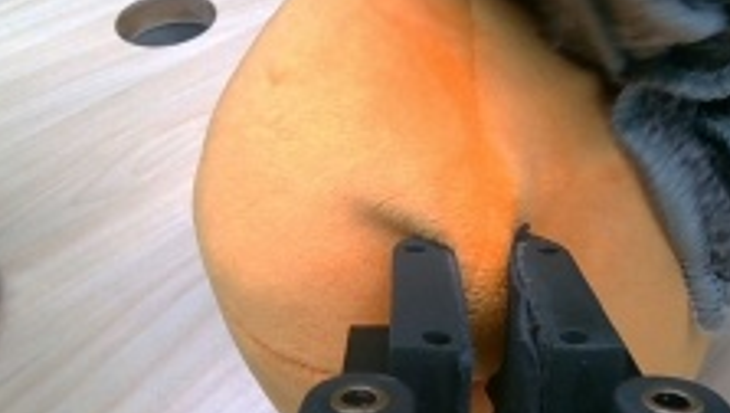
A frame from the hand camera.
The image puts the orange plush ball located at column 378, row 158 at a depth of 0.102 m.
distance from point column 689, row 332 to the orange plush ball located at column 378, row 158 is roughly 0.067 m
The difference in camera distance, point column 54, row 8 minus point column 689, row 332, is 0.260 m.
